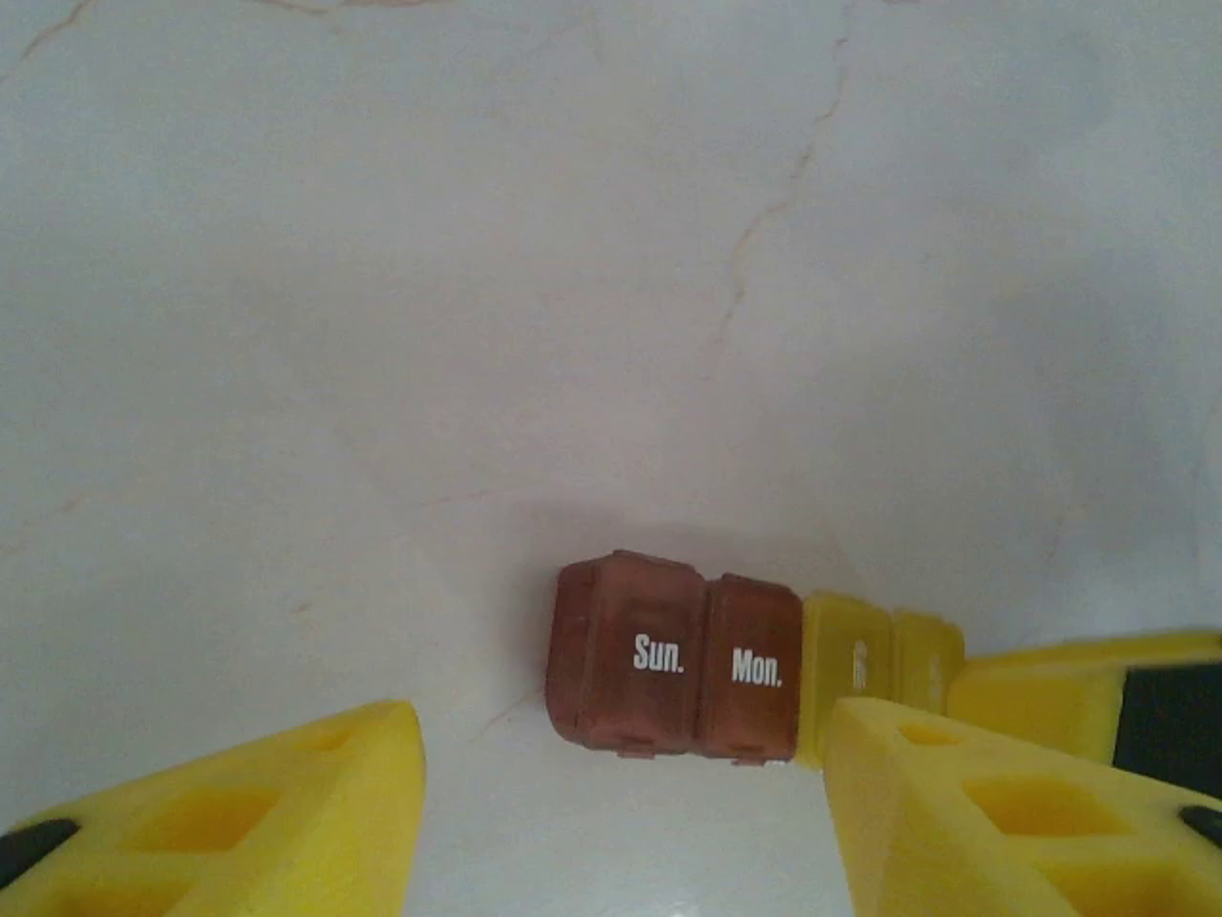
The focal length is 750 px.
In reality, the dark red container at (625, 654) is 3.2 centimetres wide.
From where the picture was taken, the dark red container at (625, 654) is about 15.0 centimetres away.
